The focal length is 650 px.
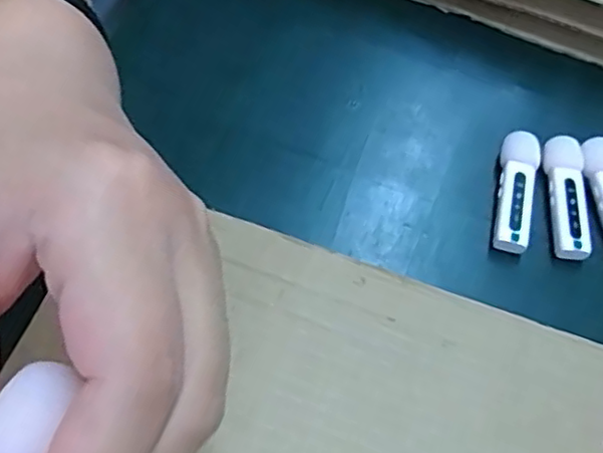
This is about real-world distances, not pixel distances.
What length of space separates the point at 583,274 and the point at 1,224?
26.7 centimetres

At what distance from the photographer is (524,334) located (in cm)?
27.6

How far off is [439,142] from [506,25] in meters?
0.09

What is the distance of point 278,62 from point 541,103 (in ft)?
0.50

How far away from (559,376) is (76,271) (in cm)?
21.1

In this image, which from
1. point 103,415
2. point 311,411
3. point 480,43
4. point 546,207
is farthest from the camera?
point 480,43

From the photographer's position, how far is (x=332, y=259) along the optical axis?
0.29 m

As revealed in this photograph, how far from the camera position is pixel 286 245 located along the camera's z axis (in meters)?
0.29

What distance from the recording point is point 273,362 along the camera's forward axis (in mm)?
269

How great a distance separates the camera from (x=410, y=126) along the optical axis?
0.35 m

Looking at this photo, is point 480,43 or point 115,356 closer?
point 115,356

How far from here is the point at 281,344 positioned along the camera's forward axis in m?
0.27

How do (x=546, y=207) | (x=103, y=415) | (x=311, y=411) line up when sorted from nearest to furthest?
(x=103, y=415) → (x=311, y=411) → (x=546, y=207)

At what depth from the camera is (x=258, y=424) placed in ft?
0.85

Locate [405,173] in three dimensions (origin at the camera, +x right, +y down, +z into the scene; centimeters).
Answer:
(5.5, -2.8, 33.7)

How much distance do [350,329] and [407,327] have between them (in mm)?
24

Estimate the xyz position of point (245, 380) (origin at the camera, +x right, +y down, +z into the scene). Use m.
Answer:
(-0.022, 0.059, 0.266)

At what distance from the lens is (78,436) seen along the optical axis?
0.13 m

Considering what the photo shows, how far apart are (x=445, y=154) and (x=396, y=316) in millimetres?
108

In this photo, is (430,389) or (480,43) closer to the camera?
(430,389)

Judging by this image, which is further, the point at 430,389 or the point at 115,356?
the point at 430,389

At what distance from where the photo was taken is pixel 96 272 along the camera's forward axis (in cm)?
13.1

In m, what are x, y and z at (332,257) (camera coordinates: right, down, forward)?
(0.014, 0.013, 0.288)
